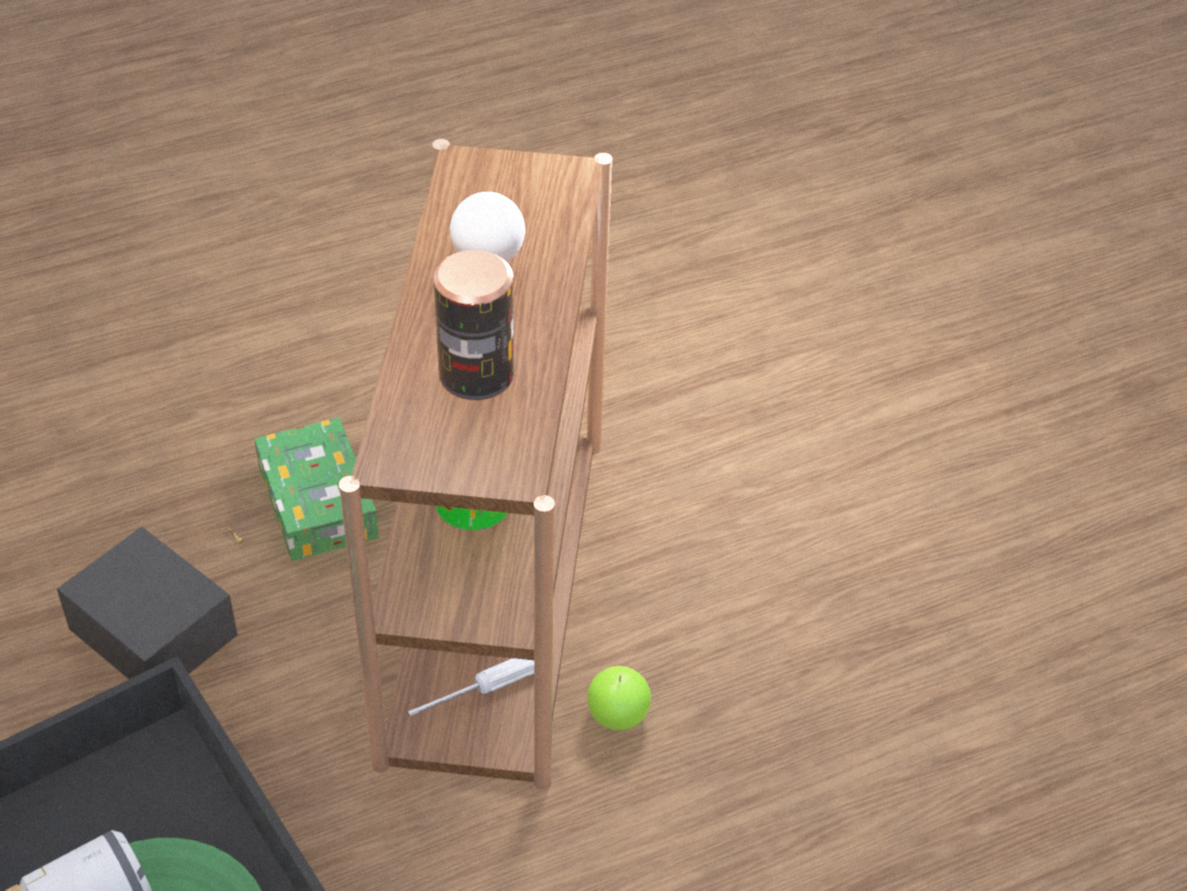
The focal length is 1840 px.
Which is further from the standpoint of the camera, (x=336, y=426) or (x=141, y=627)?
(x=336, y=426)

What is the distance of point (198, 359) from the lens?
2.230 metres

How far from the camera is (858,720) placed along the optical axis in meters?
1.896

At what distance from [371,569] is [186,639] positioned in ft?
0.750

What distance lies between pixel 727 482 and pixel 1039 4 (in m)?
1.107

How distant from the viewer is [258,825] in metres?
1.775

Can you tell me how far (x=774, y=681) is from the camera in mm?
1927

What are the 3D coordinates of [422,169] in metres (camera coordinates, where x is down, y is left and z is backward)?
(-0.372, 0.230, -2.486)

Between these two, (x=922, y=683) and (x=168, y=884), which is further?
(x=922, y=683)

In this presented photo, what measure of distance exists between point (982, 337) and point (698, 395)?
1.226ft

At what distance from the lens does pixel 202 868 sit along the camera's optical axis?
1.743 metres

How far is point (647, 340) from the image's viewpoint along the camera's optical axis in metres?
2.271

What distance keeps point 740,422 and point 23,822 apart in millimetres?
915

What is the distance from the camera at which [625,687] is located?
184.6 cm

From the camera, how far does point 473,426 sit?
1.582 m

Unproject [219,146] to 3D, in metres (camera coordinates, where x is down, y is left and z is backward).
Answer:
(-0.408, 0.510, -2.510)
